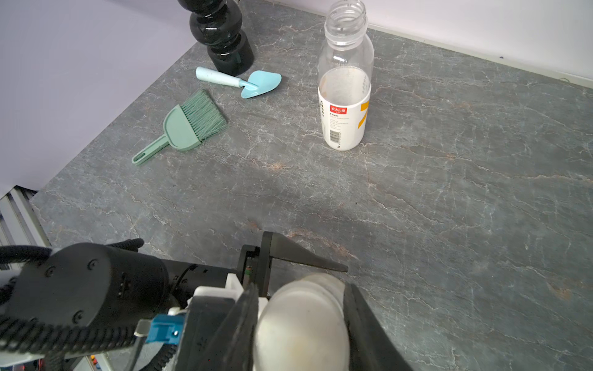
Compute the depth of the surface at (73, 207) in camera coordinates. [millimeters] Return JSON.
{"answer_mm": 399}
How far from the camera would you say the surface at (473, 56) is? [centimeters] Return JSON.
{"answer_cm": 38.3}
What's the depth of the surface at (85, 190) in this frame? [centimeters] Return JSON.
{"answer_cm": 41.1}
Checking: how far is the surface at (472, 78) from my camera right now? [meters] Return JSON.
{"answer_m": 0.359}
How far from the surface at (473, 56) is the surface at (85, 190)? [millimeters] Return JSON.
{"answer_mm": 781}
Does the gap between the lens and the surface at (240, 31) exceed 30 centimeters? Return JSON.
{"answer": true}
